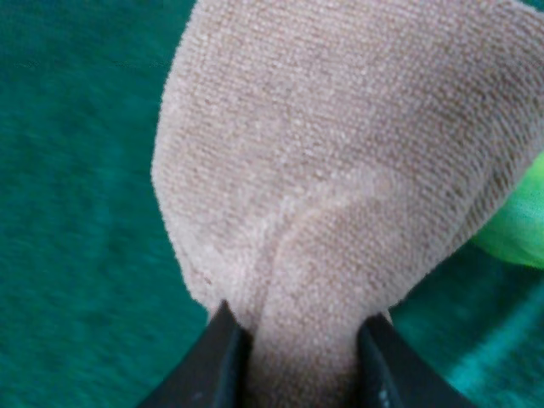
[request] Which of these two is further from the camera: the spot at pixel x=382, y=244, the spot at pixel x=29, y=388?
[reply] spot at pixel x=29, y=388
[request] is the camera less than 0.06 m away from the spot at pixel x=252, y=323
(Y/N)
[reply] N
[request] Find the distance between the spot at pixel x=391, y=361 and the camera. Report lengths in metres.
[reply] 0.096
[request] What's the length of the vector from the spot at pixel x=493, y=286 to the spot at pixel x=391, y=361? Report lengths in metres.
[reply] 0.250
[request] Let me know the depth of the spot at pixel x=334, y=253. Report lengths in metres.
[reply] 0.103
